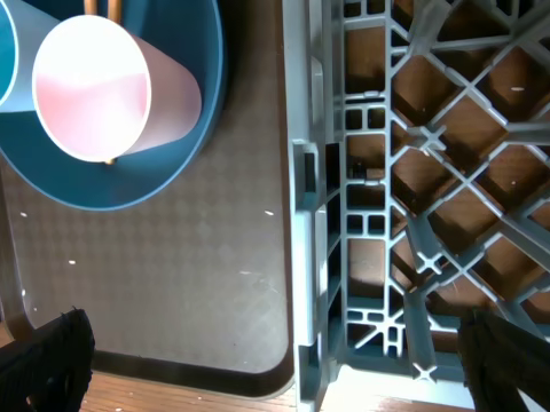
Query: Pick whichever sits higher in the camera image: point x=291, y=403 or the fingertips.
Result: The fingertips.
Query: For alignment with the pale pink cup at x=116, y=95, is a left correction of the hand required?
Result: Yep.
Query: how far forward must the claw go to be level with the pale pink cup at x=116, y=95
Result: 0.185 metres.
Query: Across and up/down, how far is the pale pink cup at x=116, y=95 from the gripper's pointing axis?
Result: 0.103 metres to the left, 0.034 metres up.
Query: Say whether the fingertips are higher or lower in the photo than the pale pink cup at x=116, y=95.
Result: Lower.
